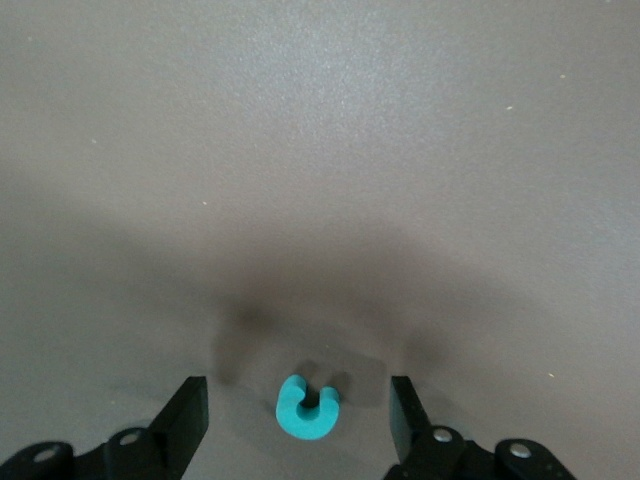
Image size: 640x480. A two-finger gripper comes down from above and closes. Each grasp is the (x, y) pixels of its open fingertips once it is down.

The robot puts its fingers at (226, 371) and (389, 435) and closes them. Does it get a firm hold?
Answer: Yes

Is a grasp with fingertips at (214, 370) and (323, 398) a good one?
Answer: No

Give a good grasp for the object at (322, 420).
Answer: [[253, 392], [358, 425]]

